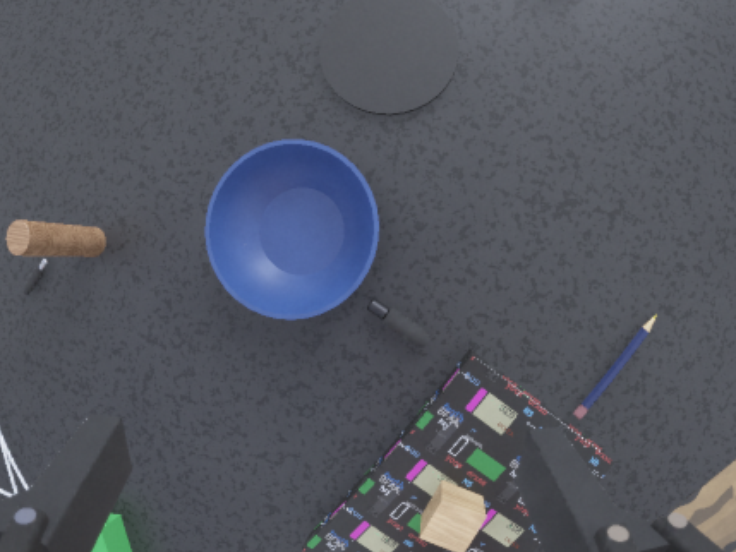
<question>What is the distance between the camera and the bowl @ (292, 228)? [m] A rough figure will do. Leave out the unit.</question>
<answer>0.35</answer>
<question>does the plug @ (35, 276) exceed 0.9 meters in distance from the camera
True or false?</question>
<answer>false</answer>
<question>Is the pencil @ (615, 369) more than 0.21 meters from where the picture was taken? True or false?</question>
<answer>true</answer>
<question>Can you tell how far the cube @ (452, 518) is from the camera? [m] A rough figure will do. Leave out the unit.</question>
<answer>0.29</answer>
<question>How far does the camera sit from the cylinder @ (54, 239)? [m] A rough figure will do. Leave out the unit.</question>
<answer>0.31</answer>
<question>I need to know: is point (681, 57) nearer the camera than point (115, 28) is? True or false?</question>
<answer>true</answer>
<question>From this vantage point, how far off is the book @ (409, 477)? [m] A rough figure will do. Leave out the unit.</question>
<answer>0.32</answer>
